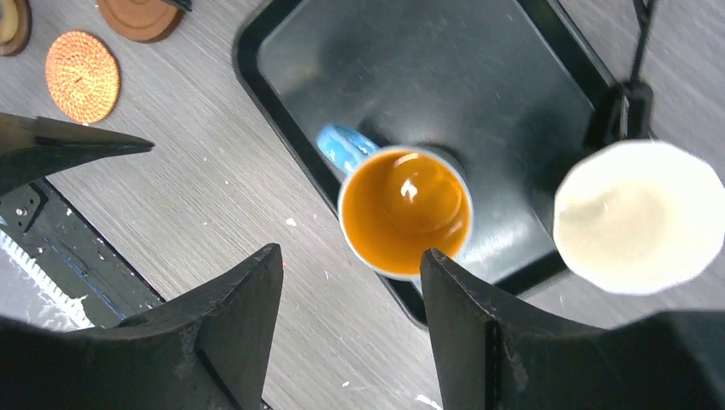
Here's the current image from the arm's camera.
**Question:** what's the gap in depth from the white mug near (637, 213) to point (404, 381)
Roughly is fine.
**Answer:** Around 17 cm

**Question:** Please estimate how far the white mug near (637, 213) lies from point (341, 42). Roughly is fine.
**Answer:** Around 27 cm

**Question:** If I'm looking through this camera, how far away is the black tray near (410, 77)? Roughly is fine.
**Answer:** Around 33 cm

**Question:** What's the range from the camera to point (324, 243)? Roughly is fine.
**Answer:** Around 38 cm

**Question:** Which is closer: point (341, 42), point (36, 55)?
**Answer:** Point (341, 42)

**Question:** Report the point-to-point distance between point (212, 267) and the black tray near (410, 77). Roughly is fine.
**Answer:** Around 29 cm

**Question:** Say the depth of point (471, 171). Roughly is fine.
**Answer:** Around 33 cm

